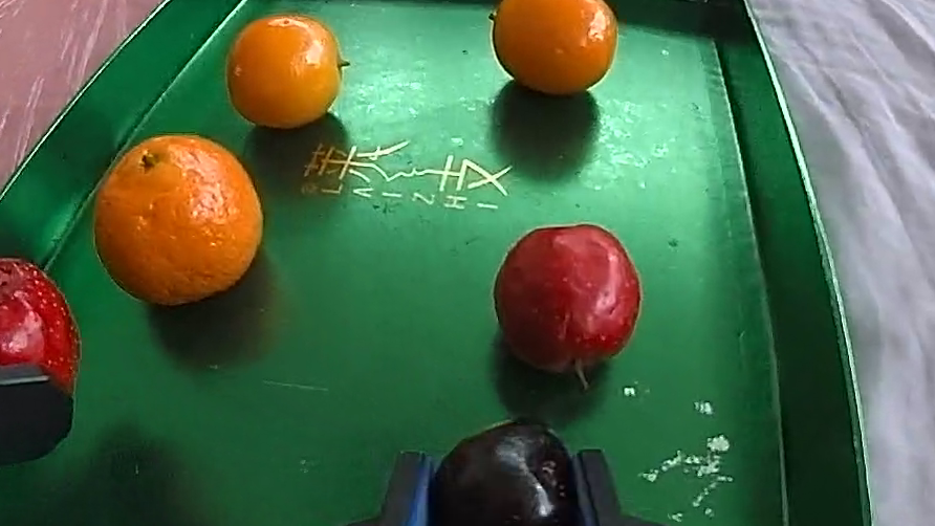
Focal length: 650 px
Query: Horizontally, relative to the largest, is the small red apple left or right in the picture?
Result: Right.
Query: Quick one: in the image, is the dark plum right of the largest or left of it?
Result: Right.
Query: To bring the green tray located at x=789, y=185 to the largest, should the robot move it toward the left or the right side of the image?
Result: Left.
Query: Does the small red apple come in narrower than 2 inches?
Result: Yes.
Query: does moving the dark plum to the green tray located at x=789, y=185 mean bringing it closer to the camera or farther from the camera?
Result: Farther.
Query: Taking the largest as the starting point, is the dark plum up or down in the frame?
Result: Down.
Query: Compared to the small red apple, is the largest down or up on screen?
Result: Up.
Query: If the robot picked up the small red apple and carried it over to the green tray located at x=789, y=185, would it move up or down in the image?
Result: Up.
